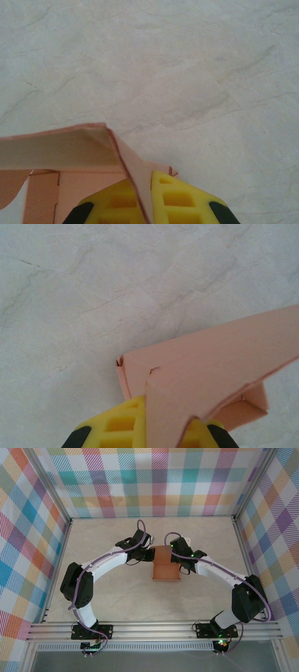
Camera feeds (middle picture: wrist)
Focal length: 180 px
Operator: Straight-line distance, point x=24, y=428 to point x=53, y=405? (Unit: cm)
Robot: 3.1 cm
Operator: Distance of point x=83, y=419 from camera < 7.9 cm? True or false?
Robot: false
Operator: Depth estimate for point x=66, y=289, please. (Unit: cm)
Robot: 19.6 cm
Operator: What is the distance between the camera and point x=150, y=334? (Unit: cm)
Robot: 22.5 cm
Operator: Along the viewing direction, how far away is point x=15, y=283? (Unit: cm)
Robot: 18.1 cm
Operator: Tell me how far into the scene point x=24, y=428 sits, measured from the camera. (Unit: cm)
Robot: 17.4 cm
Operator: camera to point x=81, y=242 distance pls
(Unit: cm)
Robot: 20.5 cm
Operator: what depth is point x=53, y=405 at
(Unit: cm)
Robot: 18.4 cm
